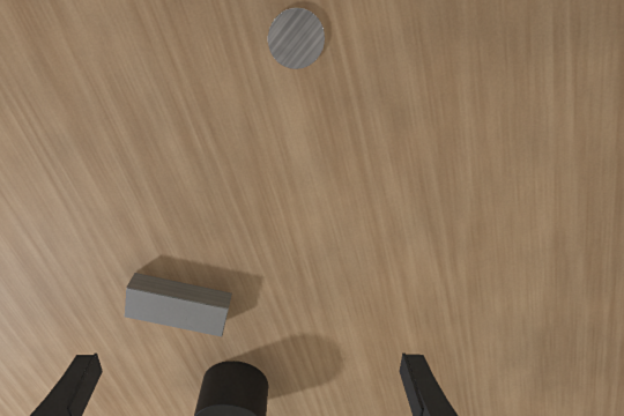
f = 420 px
(1) how far should the hand go to the side and up or down to be in front of the coin
Use mm.
Solution: Needs 15 millimeters right and 75 millimeters up to point at the coin.
(2) how far to the cylinder from gripper tips in each direction
Use mm.
Solution: 18 millimeters left, 110 millimeters down and 76 millimeters forward in the hand's frame.
(3) How far across, left or right, is the block from the jaws, in mm?
Solution: Estimate: 46 millimeters left.
(4) What advance is still needed to bring the fingertips level with the block, in mm?
Solution: 86 millimeters forward.
